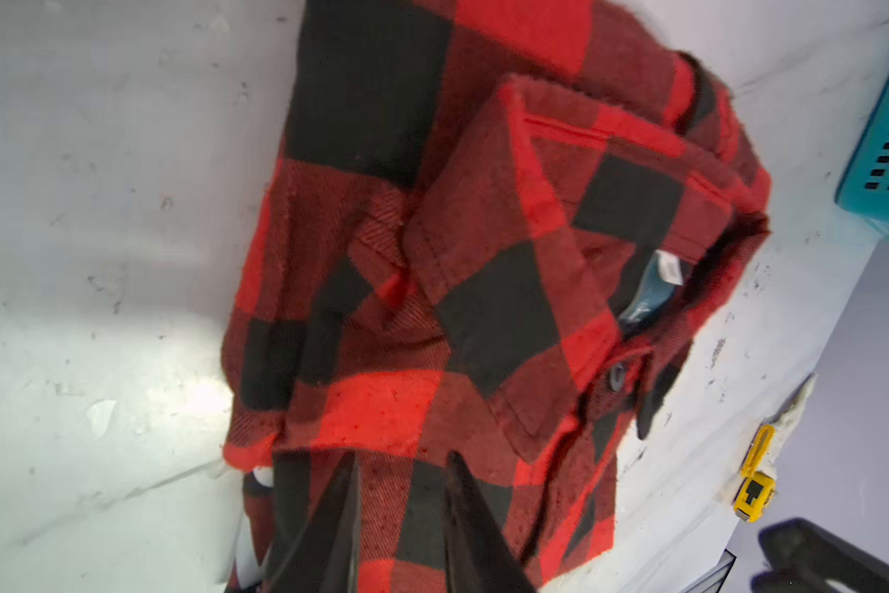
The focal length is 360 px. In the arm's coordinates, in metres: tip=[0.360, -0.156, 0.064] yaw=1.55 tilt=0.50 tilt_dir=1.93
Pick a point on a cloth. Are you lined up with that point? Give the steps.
Cloth: pixel (508, 148)
Going straight down, the gripper lands at: (378, 434)
Gap right in the image ≈ 0.029 m
Gap up in the image ≈ 0.078 m
Image right, in the arm's axes = (cos(yaw), sin(yaw)) = (cos(1.55), sin(1.55)) = (0.021, 1.000)
Image up, in the arm's axes = (-sin(yaw), cos(yaw)) = (-1.000, 0.021)
Move = gap right × image right + gap up × image up = 0.029 × (0.021, 1.000) + 0.078 × (-1.000, 0.021) = (-0.077, 0.031) m
Goal = tip + move = (0.360, -0.156) + (-0.077, 0.031) = (0.283, -0.125) m
Distance to move = √((-0.077)² + 0.031²) = 0.083 m
Lined up (within 0.02 m)? 0.083 ≥ 0.02, so no
